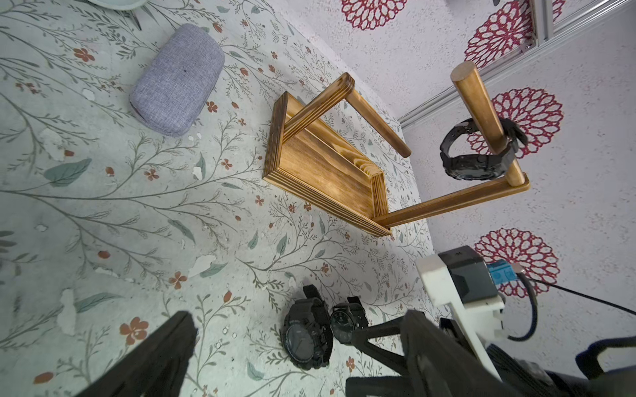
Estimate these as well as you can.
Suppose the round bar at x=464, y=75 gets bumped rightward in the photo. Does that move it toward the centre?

no

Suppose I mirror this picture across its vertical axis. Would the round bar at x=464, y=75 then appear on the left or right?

left

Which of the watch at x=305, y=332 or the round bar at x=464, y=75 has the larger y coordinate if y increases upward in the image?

the round bar

